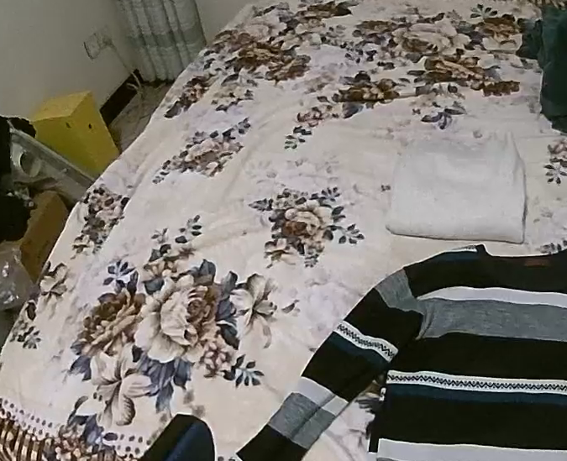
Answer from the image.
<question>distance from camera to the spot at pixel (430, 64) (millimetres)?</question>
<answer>It's about 1213 millimetres away.</answer>
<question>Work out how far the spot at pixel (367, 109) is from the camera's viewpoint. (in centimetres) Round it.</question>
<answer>Estimated at 115 centimetres.</answer>
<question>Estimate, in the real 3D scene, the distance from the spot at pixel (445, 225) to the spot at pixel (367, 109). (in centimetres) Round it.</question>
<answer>Approximately 40 centimetres.</answer>
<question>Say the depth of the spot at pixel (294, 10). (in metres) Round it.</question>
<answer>Its depth is about 1.55 metres.</answer>
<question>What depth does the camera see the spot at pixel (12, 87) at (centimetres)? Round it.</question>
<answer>Looks like 171 centimetres.</answer>
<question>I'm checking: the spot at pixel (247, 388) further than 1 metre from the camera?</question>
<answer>No.</answer>
